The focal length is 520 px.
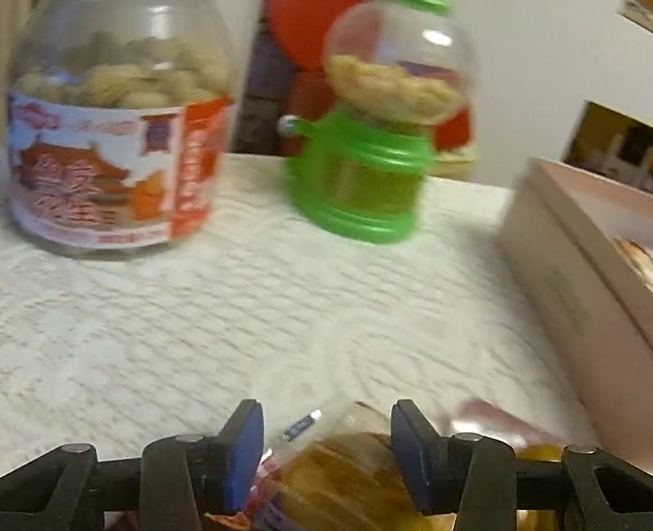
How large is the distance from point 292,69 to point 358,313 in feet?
1.87

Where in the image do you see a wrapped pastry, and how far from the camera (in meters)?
(344, 486), 0.133 meters

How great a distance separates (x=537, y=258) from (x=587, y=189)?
0.09 meters

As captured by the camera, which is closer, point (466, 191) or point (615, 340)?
point (615, 340)

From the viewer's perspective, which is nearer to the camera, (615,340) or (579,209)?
(615,340)

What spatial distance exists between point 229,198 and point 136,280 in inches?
3.93

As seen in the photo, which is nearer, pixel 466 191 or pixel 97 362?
pixel 97 362

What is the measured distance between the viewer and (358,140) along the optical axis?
0.30 meters

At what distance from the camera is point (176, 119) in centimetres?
22.1

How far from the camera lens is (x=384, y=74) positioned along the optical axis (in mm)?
272

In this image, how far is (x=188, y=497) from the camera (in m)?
0.08

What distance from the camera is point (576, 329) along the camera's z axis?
0.26 m

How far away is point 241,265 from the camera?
26.6cm

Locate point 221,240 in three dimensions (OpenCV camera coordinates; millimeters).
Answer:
(-57, -14, 280)

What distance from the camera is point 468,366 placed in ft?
0.79

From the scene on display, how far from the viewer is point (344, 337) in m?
0.24

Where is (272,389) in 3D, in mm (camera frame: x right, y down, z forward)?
(-21, 49, 203)

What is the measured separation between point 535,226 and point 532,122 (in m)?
0.73
